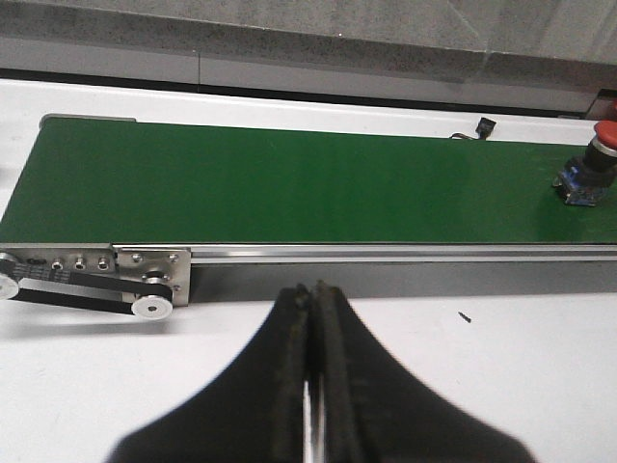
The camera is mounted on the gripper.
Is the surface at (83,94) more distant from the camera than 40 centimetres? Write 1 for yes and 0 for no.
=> 1
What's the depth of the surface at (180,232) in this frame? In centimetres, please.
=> ~34.5 centimetres
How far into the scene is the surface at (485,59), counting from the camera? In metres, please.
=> ~0.630 metres
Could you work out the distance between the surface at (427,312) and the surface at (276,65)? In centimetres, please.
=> ~36.4 centimetres
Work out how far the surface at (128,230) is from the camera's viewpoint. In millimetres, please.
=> ~339 millimetres
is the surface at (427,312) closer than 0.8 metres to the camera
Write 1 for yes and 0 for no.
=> 1
